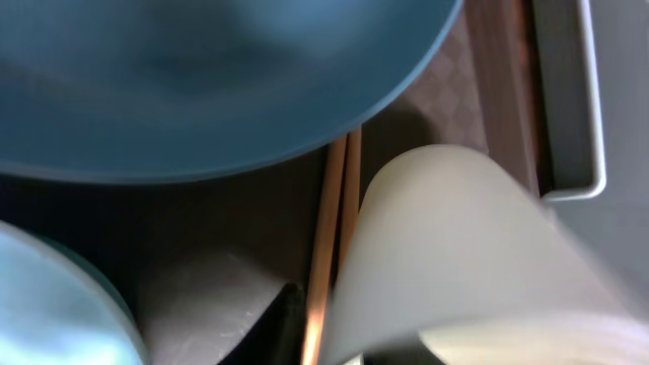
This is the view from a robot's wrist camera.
<question>How far away does point column 249, row 180 sit from the point where this was shot?</question>
<answer>0.125 metres or so.</answer>
<question>Point column 214, row 107 — depth?</question>
<answer>Around 0.104 metres.</answer>
<question>How far off is point column 74, row 240 from whoever took this picture?</question>
<answer>I'd estimate 0.104 metres.</answer>
<question>From where the camera is, is point column 53, row 105 the more distant one compared to point column 249, row 309?</question>
<answer>No.</answer>
<question>Find the depth of point column 201, row 164.</question>
<answer>About 0.073 metres.</answer>
<question>Could you estimate how far point column 230, row 307 is from the camera?</question>
<answer>It's about 0.122 metres away.</answer>
